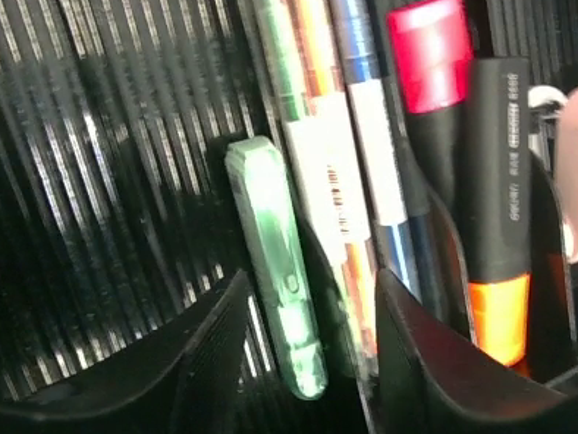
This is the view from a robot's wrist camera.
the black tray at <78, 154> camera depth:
16.0 cm
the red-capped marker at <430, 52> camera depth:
17.8 cm
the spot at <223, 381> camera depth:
11.6 cm
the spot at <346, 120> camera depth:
18.0 cm
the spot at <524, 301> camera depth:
19.5 cm
